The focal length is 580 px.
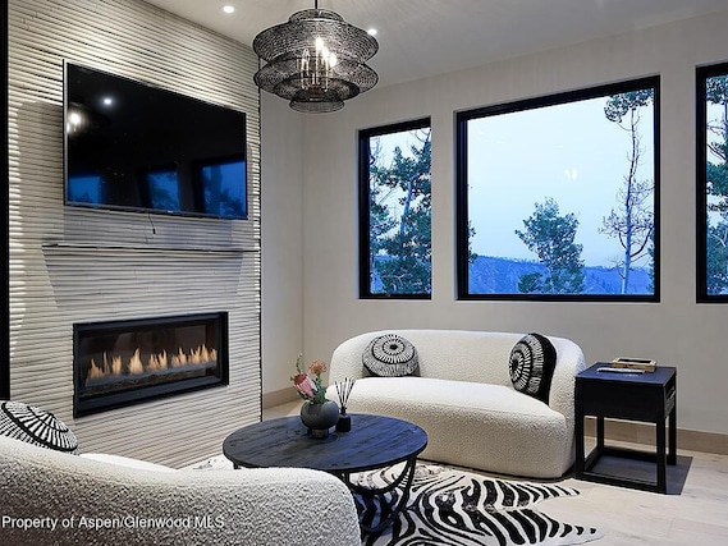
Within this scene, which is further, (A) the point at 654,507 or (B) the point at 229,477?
(A) the point at 654,507

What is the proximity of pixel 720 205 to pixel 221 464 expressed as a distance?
362 cm

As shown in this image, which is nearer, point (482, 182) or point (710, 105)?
point (710, 105)

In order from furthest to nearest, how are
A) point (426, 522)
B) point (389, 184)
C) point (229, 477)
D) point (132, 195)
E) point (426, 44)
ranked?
point (389, 184), point (426, 44), point (132, 195), point (426, 522), point (229, 477)

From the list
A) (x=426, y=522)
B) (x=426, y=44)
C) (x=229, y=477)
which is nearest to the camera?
(x=229, y=477)

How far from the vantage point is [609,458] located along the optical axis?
3650 mm

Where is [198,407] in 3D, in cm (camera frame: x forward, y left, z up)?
(380, 108, -88)

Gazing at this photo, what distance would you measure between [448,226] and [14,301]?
3.23m

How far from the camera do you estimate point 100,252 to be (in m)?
3.23

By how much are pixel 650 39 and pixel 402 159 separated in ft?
7.00

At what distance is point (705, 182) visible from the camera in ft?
12.7

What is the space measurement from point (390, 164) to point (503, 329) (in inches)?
72.3

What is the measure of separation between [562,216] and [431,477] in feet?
7.60

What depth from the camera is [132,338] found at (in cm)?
346

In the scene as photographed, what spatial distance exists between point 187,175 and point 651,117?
3219 mm

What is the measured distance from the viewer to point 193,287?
3.78 m

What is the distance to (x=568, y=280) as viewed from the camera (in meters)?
4.47

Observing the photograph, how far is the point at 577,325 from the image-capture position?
4.29 metres

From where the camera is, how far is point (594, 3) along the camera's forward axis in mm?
3626

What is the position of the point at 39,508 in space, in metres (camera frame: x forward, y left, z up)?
(0.94, 0.53, -0.38)

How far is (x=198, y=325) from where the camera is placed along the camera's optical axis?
153 inches

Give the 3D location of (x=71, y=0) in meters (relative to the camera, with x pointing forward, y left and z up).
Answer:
(3.13, 1.59, 1.48)

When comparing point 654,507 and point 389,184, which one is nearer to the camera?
point 654,507
